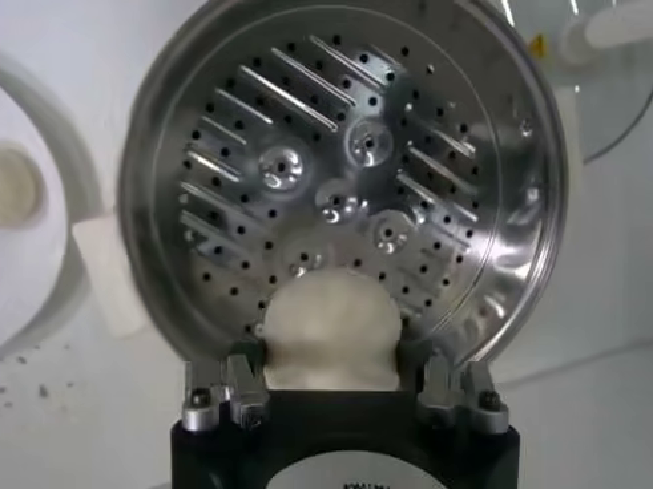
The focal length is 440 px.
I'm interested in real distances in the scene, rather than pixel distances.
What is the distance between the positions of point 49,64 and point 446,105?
0.380 metres

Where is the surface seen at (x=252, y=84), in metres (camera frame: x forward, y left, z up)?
(0.325, 0.055, 0.118)

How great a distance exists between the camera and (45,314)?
0.455 m

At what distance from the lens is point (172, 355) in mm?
489

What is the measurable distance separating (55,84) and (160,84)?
0.253 meters

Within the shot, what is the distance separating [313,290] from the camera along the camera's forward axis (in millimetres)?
230

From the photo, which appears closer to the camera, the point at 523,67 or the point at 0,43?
the point at 523,67

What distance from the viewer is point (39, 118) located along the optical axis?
0.427 metres

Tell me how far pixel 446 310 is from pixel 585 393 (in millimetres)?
279

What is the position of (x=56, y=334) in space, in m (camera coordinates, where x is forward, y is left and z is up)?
(0.461, 0.292, -0.097)

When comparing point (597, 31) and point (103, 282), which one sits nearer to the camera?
point (103, 282)

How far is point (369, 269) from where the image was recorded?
366 millimetres

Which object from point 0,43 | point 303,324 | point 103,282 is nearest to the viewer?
point 303,324

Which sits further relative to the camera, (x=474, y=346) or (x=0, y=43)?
(x=0, y=43)

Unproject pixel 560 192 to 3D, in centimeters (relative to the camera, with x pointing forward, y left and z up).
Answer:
(30.8, -16.0, 3.6)

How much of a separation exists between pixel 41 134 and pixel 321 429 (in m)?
0.412

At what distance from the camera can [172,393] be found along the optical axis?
0.496 m

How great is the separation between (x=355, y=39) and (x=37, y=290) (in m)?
0.386

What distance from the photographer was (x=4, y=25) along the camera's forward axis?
41.0 cm

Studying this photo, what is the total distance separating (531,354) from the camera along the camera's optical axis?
590mm

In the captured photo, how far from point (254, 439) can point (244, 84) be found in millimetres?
262

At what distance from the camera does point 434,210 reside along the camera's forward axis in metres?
0.374

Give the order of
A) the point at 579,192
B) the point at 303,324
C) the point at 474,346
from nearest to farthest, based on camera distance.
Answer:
the point at 303,324 < the point at 474,346 < the point at 579,192
